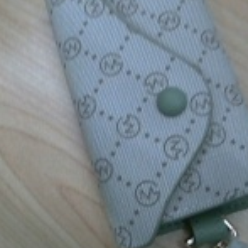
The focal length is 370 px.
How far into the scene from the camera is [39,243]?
14.4 centimetres

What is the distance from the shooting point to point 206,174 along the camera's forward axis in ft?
0.432

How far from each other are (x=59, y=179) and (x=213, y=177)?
6.1cm

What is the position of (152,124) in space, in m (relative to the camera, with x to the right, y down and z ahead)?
(0.010, 0.000, 0.131)

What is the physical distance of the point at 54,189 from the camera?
149 mm

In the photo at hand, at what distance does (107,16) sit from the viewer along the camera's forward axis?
13.8 cm

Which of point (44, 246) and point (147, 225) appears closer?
point (147, 225)

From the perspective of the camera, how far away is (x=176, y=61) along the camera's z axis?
0.449ft

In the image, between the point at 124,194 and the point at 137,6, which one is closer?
the point at 124,194

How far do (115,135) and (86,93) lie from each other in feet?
0.064

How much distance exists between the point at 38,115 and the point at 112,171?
0.047 m

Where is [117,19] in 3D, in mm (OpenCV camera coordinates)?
(-3, -40, 138)

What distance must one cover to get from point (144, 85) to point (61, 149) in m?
0.046

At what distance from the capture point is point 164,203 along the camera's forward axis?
124 millimetres

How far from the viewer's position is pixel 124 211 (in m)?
0.126

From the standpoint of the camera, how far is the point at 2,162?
151 millimetres

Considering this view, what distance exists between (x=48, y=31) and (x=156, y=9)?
0.165 ft

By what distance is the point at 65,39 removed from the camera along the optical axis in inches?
5.63

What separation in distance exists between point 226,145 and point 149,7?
64 mm

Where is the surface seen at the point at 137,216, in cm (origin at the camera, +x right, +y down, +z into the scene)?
(0.4, 3.1, 12.4)
